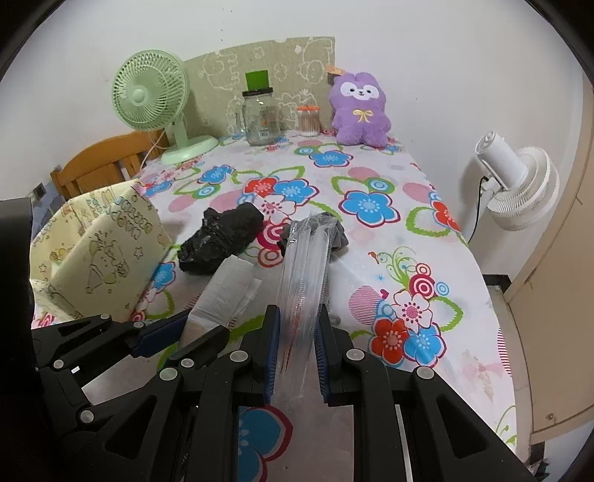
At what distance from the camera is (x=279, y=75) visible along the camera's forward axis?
480mm

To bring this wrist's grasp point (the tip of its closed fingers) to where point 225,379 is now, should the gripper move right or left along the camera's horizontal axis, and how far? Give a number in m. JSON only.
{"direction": "left", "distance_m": 0.024}

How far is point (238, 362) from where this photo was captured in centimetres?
7.5

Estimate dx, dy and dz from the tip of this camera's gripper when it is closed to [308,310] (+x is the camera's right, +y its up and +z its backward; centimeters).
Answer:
(0.6, 0.7, 1.3)

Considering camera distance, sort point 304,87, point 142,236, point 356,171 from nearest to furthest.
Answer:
point 142,236 → point 356,171 → point 304,87

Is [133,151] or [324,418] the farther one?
[133,151]

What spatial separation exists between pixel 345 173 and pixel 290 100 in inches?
13.91

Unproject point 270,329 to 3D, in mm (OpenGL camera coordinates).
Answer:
(-11, -33, -97)

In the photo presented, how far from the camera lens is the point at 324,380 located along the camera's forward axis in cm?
7.3

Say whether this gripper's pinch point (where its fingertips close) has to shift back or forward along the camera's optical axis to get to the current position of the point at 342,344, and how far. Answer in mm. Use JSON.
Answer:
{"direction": "back", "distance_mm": 41}

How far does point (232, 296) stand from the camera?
165mm

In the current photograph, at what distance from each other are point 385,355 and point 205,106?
2.441 ft

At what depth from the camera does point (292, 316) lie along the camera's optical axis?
120 mm

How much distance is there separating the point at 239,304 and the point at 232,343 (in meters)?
0.034

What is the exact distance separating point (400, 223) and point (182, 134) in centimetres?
58.3

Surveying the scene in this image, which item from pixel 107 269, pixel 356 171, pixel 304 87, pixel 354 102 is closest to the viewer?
pixel 107 269

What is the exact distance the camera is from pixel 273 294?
20.0 centimetres

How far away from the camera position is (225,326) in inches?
6.12

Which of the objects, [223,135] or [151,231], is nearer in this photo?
[151,231]

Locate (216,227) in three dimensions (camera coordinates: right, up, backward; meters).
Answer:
(-0.079, 0.027, -0.218)

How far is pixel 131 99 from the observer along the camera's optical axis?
0.325m

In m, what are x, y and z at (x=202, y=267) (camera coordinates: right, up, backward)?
(-0.092, -0.013, -0.213)

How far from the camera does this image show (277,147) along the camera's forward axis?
481 mm

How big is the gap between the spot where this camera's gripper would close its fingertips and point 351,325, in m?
0.065

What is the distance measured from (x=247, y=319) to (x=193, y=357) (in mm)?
81

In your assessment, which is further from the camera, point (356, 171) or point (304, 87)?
point (304, 87)

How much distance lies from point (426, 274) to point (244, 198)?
0.853 feet
